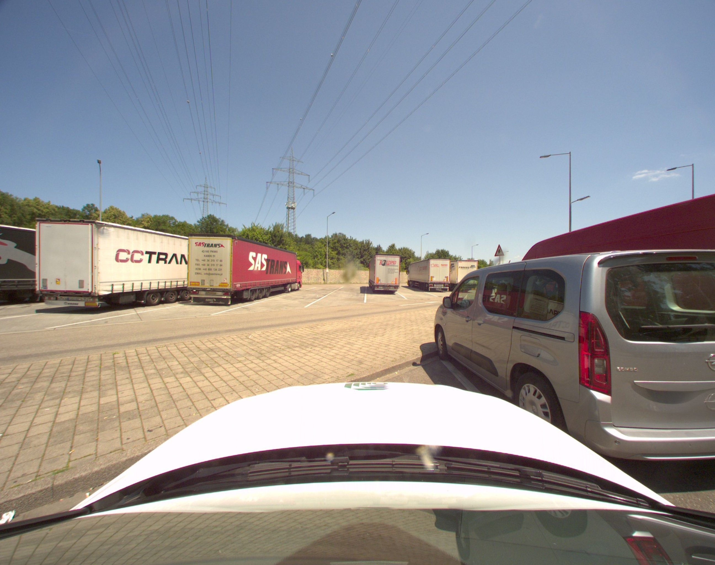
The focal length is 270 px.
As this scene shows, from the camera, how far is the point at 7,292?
545 inches

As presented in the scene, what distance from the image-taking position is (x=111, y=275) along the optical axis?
1216cm

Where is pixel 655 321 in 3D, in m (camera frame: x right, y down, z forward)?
(2.24, 0.30, 2.04)

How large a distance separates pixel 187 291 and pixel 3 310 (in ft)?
23.9

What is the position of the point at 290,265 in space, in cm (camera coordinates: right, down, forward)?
(-705, -153, 2632)

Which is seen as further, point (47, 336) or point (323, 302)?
point (323, 302)

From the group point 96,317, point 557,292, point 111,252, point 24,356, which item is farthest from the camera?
point 111,252

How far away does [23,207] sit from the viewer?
79.4m

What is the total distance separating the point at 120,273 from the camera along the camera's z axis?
1260cm

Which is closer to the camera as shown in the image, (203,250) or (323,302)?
(203,250)

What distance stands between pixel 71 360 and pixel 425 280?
105ft

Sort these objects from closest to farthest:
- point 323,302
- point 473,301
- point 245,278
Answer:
point 473,301, point 245,278, point 323,302

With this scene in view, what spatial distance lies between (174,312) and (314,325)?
29.0ft

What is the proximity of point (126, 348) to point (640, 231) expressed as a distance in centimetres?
911

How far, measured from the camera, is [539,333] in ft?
8.03

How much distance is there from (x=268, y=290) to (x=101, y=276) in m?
10.3

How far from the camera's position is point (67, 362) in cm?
452

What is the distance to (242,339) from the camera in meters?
6.29

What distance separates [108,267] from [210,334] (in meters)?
8.70

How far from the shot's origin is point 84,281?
11440 millimetres

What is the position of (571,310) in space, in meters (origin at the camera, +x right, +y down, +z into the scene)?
(1.67, 0.24, 2.13)

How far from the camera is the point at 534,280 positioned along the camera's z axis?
2726mm

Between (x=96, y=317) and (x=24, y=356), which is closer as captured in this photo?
(x=24, y=356)
